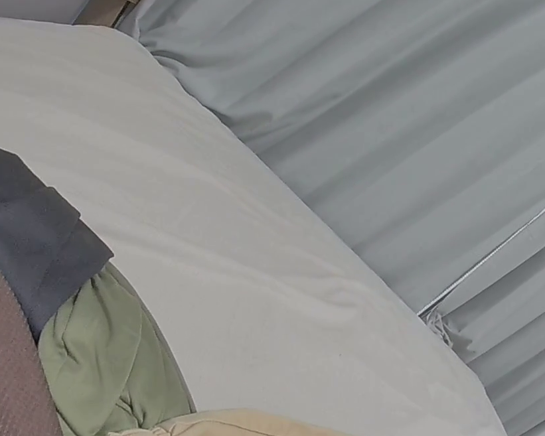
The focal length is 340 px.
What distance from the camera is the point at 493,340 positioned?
1274 millimetres

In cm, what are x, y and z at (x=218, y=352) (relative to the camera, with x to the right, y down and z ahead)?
(-5.1, 11.6, 29.4)

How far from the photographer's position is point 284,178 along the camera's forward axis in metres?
1.143

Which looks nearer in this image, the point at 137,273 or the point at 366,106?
the point at 137,273

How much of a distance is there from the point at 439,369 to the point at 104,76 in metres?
1.061

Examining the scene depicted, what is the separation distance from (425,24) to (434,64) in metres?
0.120

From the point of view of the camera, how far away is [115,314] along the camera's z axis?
0.199 meters

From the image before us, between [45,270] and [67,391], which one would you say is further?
[45,270]

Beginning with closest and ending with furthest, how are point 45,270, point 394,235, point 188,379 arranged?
1. point 45,270
2. point 188,379
3. point 394,235

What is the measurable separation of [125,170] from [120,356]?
0.946 feet

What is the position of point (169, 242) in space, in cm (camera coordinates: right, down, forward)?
(-10.8, 2.2, 36.9)

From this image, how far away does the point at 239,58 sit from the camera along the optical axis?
1018 mm

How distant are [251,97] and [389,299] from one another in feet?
2.423

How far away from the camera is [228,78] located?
103.8 cm

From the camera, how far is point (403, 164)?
1089 mm

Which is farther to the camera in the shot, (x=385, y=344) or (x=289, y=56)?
(x=289, y=56)

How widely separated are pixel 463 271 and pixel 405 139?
0.566m

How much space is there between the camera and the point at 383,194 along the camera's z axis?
113.0 cm

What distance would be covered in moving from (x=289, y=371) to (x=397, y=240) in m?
0.948

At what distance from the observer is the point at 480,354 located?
51.17 inches

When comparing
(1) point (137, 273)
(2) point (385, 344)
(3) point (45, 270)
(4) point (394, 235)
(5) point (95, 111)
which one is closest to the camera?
(3) point (45, 270)

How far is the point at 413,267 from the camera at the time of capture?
3.977 feet

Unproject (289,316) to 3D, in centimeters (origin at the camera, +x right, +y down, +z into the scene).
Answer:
(1.9, 12.7, 43.8)
